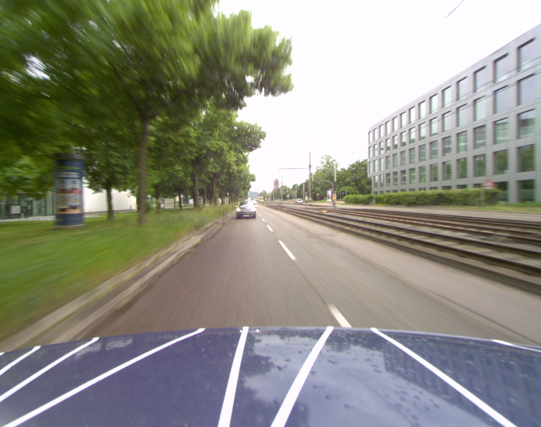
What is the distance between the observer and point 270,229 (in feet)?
46.3

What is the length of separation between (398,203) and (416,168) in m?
10.9

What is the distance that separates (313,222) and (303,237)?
19.8 feet

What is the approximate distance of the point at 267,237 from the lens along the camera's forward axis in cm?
1104

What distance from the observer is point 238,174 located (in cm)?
3464

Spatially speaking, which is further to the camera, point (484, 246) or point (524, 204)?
point (524, 204)

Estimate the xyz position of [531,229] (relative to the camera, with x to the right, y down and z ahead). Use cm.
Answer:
(1222, 73, 1322)

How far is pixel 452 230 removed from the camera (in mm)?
12935

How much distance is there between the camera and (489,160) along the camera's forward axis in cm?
3199

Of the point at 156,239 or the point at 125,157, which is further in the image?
the point at 125,157

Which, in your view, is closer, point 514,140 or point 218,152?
point 218,152

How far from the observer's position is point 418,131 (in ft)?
144

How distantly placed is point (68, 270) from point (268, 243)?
6799mm

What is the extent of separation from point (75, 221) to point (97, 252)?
10.9 m

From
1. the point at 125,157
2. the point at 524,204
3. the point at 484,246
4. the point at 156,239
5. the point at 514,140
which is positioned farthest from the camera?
the point at 514,140

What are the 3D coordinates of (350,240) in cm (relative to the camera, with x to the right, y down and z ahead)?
(299, 103, 1009)

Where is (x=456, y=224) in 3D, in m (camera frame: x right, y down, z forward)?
(10.58, 0.57, 15.66)

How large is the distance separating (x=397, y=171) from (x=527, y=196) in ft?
62.4

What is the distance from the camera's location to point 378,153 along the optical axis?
190ft

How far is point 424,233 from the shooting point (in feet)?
38.4

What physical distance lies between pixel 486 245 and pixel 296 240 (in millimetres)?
6305

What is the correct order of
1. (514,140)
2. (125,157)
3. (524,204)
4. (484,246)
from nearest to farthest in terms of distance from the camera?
(484,246) < (125,157) < (524,204) < (514,140)

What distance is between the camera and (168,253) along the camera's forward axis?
7.32 m
